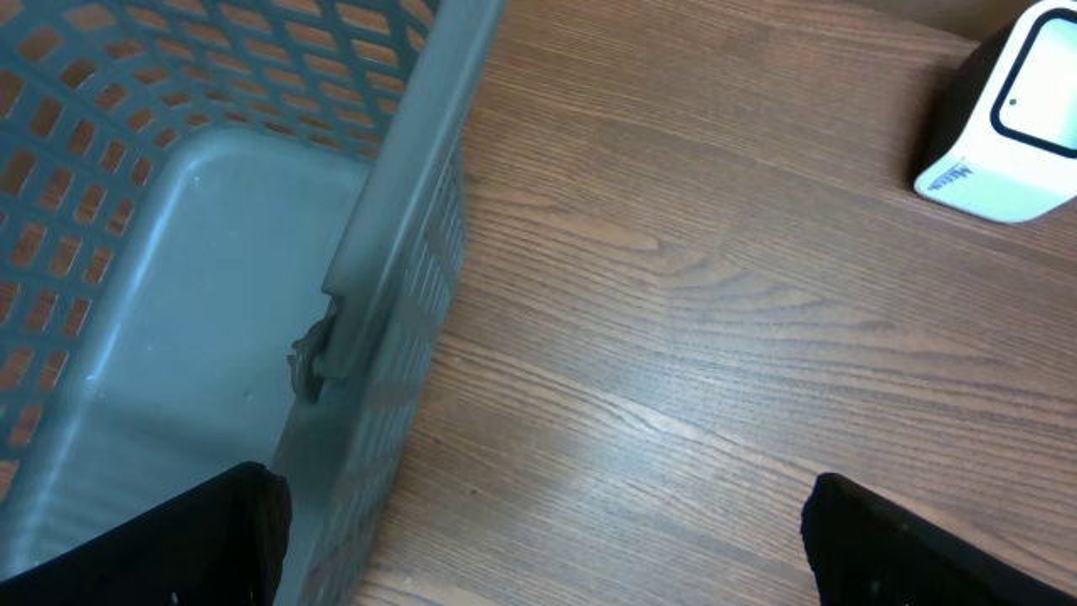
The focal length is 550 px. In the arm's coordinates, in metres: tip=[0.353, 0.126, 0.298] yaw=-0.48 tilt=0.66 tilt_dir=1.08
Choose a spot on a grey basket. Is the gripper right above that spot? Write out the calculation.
Grey basket: at (229, 128)
Going straight down, the gripper lands at: (534, 436)
Error right in the image ≈ -0.224 m
Error up in the image ≈ 0.218 m
Image right, in the arm's axes = (cos(yaw), sin(yaw)) = (cos(-0.48), sin(-0.48)) = (0.887, -0.462)
Image up, in the arm's axes = (-sin(yaw), cos(yaw)) = (0.462, 0.887)
Move = error right · image right + error up · image up = -0.224 · (0.887, -0.462) + 0.218 · (0.462, 0.887) = (-0.098, 0.297) m
Target = tip + move = (0.353, 0.126) + (-0.098, 0.297) = (0.255, 0.423) m
Distance to move = √((-0.098)² + 0.297²) = 0.313 m
Lined up (within 0.02 m)? 0.313 ≥ 0.02, so no
